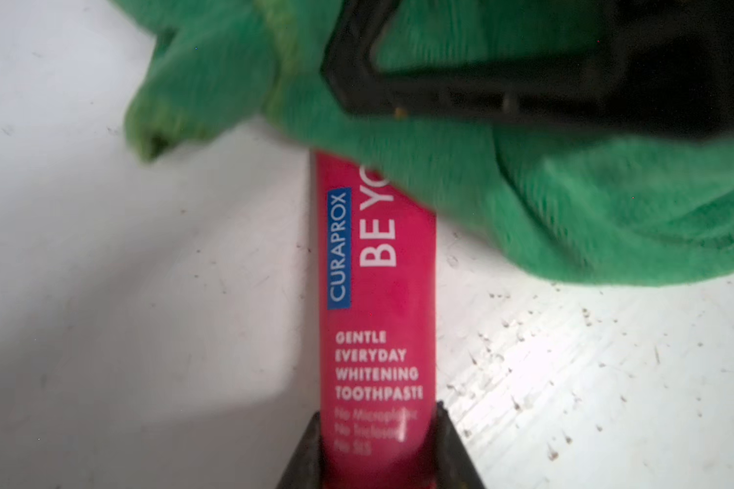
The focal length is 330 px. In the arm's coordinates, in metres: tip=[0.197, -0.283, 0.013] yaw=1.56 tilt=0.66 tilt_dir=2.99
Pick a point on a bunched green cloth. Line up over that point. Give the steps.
Bunched green cloth: at (567, 213)
Spot straight below the gripper: (374, 424)
Offset right in the image ≈ 0.044 m
Offset up in the image ≈ 0.052 m
Image right, in the arm's axes = (cos(yaw), sin(yaw)) = (cos(1.56), sin(1.56)) = (0.011, 1.000)
Image up, in the arm's axes = (-sin(yaw), cos(yaw)) = (-1.000, 0.011)
Move = offset right × image right + offset up × image up = 0.044 × (0.011, 1.000) + 0.052 × (-1.000, 0.011) = (-0.052, 0.045) m
Target = tip + move = (0.197, -0.283) + (-0.052, 0.045) = (0.145, -0.238) m
Distance to move = √((-0.052)² + 0.045²) = 0.069 m
Lined up to begin with (within 0.02 m)? 0.069 ≥ 0.02, so no
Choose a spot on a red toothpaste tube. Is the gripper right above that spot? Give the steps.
Red toothpaste tube: at (378, 306)
Spot straight below the gripper: (374, 424)
Offset right in the image ≈ 0.000 m
Offset up in the image ≈ 0.032 m
Image right, in the arm's axes = (cos(yaw), sin(yaw)) = (cos(1.56), sin(1.56)) = (0.011, 1.000)
Image up, in the arm's axes = (-sin(yaw), cos(yaw)) = (-1.000, 0.011)
Move = offset right × image right + offset up × image up = 0.000 × (0.011, 1.000) + 0.032 × (-1.000, 0.011) = (-0.032, 0.000) m
Target = tip + move = (0.197, -0.283) + (-0.032, 0.000) = (0.165, -0.283) m
Distance to move = √((-0.032)² + 0.000²) = 0.032 m
Lined up (within 0.02 m)? 0.032 ≥ 0.02, so no
